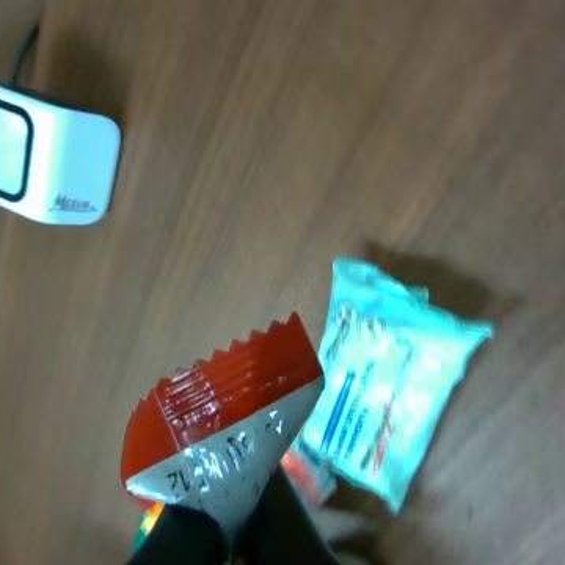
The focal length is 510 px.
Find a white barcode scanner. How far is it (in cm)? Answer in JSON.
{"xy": [29, 149], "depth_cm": 37.6}
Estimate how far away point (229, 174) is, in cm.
34.1
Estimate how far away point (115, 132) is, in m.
0.398
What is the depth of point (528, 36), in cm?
22.4
